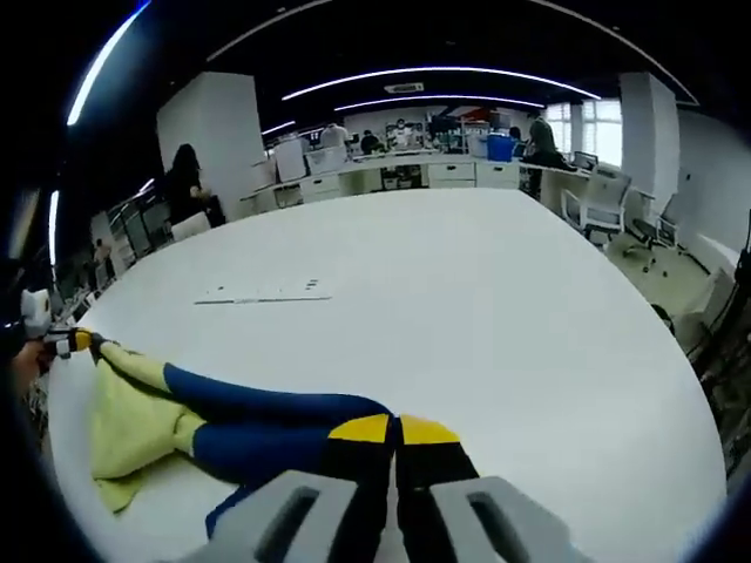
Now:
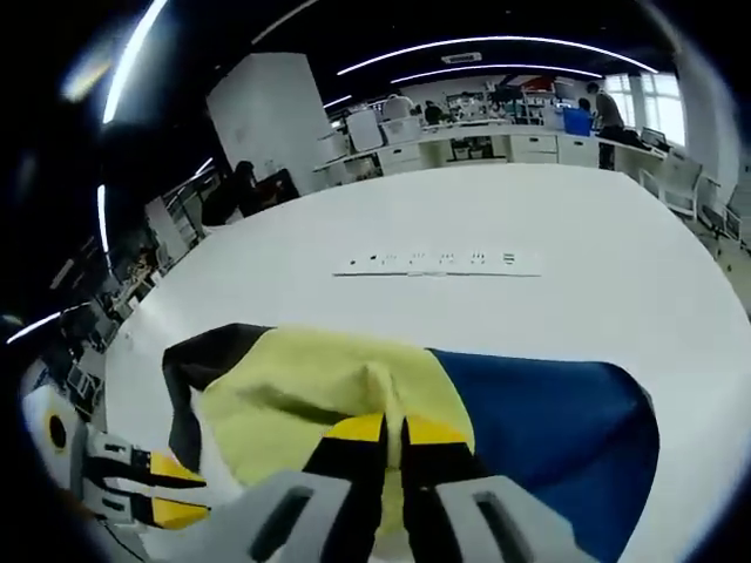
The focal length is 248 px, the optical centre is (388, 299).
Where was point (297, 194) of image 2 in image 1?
[223, 221]
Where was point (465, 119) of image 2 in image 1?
[399, 148]
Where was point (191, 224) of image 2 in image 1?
[131, 245]
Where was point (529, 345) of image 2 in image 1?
[282, 360]
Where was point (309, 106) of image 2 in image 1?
[246, 132]
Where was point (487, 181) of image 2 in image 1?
[357, 211]
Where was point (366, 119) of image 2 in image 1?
[293, 148]
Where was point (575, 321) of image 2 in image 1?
[337, 341]
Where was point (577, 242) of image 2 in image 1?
[398, 262]
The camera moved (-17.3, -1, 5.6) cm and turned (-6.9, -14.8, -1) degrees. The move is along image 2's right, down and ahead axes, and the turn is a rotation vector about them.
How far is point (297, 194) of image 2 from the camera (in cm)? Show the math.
In image 1: (223, 221)
Lens distortion: too large to triangulate
Depth by eye ≈ 231.9 cm
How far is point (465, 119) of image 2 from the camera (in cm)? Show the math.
In image 1: (399, 148)
Lens distortion: too large to triangulate
Depth by eye ≈ 418.2 cm
